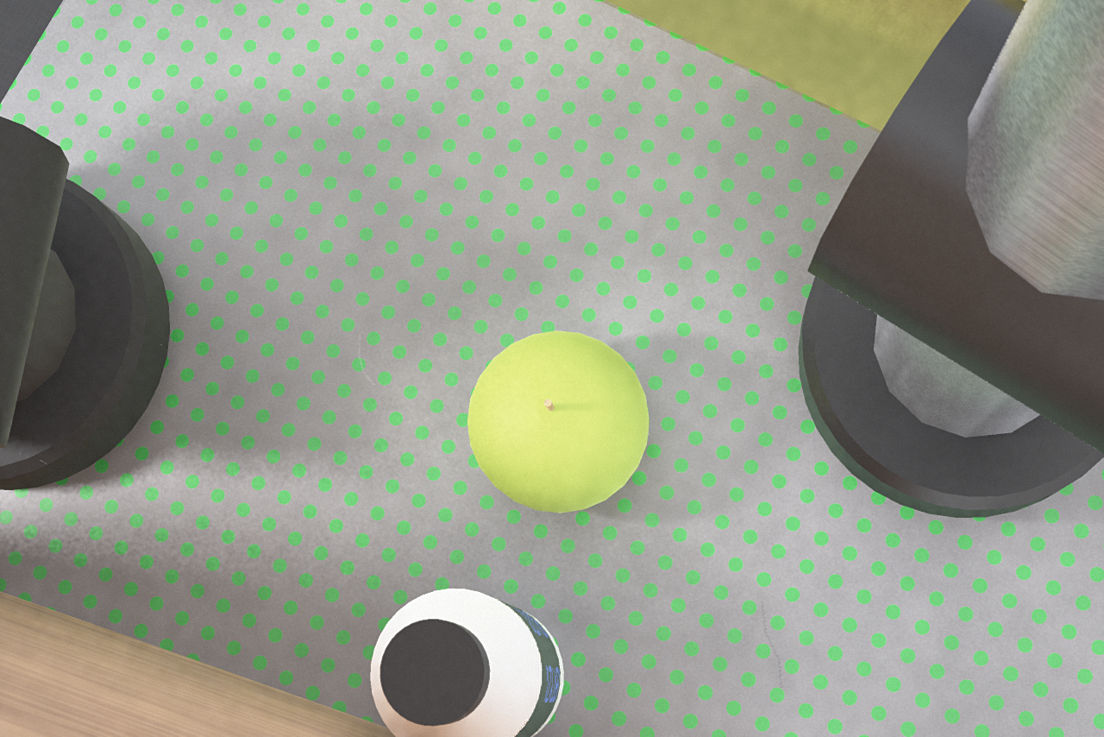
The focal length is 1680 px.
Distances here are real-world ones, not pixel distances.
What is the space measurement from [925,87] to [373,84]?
29.9 centimetres

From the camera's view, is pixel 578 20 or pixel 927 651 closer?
pixel 927 651

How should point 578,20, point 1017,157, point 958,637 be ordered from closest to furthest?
point 1017,157, point 958,637, point 578,20

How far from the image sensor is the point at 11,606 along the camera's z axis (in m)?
0.58

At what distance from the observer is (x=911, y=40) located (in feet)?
2.32

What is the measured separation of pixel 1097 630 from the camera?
1.937 feet

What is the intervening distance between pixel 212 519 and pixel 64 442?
0.203 feet

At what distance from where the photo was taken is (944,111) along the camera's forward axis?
40.3 centimetres

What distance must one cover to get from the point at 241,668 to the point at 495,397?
145 millimetres

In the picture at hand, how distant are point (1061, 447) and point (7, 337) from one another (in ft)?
1.15

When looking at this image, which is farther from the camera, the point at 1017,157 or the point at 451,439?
the point at 451,439

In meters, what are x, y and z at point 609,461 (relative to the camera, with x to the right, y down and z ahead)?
(0.019, 0.031, 0.569)

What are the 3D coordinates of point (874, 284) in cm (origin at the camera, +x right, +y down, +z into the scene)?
(8.2, -2.1, 42.8)

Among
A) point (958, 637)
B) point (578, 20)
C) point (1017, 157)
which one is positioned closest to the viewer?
point (1017, 157)

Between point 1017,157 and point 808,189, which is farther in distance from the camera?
point 808,189

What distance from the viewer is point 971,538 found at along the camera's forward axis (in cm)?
60.0

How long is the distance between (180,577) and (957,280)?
33.4cm

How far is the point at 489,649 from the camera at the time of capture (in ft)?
1.62

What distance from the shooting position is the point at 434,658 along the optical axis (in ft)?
1.56

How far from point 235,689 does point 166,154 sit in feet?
0.72

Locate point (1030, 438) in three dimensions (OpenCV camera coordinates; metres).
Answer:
(0.163, 0.024, 0.571)

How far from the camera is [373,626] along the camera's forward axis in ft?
2.02

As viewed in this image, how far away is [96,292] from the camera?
2.007 feet
